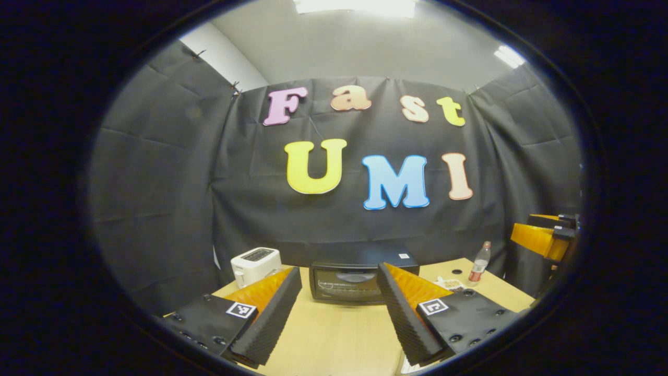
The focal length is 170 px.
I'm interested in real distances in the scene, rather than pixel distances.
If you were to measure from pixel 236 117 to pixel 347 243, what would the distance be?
1289mm

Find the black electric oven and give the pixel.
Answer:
(347, 284)

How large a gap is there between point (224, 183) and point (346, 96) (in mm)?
1035

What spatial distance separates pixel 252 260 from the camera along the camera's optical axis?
543 millimetres

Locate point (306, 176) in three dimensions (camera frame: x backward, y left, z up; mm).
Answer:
(-893, 150, 84)

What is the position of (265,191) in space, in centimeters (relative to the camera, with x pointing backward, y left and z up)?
(-89.5, 39.3, -0.6)

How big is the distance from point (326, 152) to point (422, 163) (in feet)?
1.839

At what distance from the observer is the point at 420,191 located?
2.708 feet

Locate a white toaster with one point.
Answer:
(255, 265)

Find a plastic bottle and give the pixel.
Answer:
[477, 269]

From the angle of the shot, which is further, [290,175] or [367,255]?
[290,175]

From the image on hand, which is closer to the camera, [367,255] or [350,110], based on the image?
[367,255]

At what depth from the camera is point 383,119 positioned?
93.0cm

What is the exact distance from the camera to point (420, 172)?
0.843m

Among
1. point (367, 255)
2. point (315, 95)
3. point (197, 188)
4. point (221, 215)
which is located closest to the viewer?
point (367, 255)

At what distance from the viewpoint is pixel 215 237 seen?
853mm

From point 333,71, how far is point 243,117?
1883 mm

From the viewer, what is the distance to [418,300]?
0.237 ft

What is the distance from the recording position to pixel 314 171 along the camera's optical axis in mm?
903

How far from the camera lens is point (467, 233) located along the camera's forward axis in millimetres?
730

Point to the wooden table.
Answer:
(334,339)
